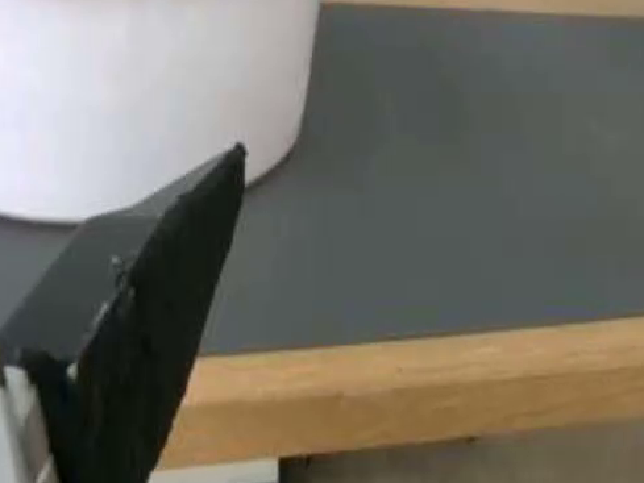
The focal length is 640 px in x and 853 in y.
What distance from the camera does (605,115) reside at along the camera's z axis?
418 mm

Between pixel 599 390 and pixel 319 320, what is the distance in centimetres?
11.6

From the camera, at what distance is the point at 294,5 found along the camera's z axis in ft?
0.966

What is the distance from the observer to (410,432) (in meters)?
0.250

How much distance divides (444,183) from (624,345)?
0.402 ft

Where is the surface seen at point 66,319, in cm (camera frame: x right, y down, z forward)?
(-3.2, 0.7, 8.9)

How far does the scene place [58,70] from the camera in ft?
0.854

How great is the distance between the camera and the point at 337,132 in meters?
0.384

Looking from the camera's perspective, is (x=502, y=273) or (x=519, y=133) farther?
(x=519, y=133)

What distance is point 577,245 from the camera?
0.983 ft

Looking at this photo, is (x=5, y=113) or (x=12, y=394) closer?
(x=12, y=394)

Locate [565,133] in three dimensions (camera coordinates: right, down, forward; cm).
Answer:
(15.8, -5.3, 39.4)

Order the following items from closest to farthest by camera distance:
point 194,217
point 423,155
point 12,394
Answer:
point 12,394 < point 194,217 < point 423,155

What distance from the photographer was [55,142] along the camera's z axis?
0.910 feet

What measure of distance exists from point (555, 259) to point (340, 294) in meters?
0.103

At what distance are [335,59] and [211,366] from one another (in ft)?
0.891

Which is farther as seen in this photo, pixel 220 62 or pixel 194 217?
pixel 220 62

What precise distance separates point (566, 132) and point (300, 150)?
0.172 m

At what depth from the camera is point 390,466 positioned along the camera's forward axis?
4.100 feet

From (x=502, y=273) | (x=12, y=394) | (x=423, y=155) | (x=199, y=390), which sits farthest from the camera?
(x=423, y=155)

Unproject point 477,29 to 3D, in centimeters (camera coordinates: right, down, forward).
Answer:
(13.9, -14.3, 55.2)

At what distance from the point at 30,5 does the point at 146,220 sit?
0.172 meters

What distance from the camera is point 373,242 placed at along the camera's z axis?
30.0 cm
